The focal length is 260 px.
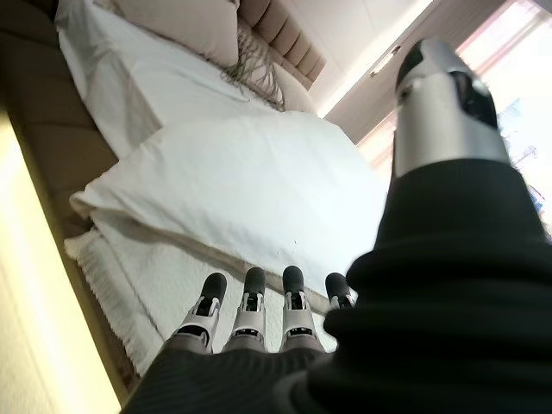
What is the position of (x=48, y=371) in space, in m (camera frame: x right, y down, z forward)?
(-0.431, 0.299, 0.492)

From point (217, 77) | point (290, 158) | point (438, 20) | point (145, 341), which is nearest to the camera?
point (145, 341)

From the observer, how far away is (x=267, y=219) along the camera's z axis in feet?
1.616

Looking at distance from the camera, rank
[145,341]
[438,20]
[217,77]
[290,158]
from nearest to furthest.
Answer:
[145,341] → [290,158] → [217,77] → [438,20]

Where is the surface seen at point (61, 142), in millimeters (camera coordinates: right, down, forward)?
(-484, -158, 590)

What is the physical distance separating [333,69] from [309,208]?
2.463m

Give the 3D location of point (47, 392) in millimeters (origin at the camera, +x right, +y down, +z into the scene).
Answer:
(-419, 328, 475)

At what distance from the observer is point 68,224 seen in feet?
1.652

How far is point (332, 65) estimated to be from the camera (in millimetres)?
2500

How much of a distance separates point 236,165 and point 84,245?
0.318 m

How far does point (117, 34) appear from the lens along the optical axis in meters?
0.745

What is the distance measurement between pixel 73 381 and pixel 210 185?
0.453 m

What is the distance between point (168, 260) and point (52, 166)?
0.344m

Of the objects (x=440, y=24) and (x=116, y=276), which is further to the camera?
(x=440, y=24)

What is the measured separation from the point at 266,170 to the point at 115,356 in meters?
0.436

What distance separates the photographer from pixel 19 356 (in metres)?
0.476

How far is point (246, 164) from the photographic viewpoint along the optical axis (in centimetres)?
55.8

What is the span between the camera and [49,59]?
2.350 feet

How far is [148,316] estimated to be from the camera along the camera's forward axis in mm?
432

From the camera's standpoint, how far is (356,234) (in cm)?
65.2

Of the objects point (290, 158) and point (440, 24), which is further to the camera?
point (440, 24)

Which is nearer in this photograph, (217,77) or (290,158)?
(290,158)

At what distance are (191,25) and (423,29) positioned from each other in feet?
9.191
